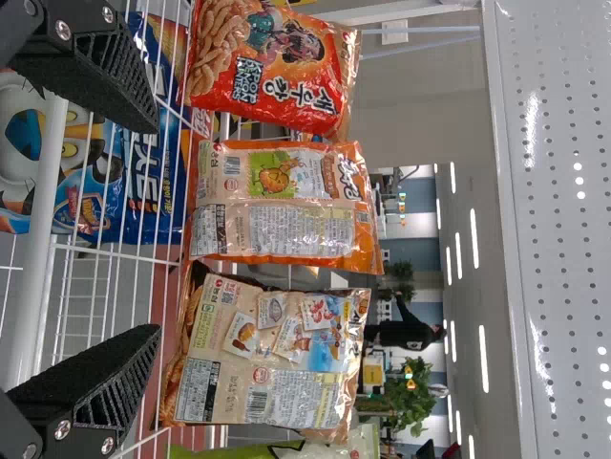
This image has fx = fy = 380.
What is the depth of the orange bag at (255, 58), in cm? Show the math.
Physical size ~ 20.1 cm
Endpoints: (190, 43), (353, 82)
Size in pixels = sqrt((353 - 190)**2 + (82 - 43)**2) = 168 px
Depth = focal length * physical size / size in pixels = 380 * 20.1 / 168 = 45.5 cm
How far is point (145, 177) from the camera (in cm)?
43.2
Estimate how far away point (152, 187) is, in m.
0.439
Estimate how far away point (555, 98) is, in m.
0.420
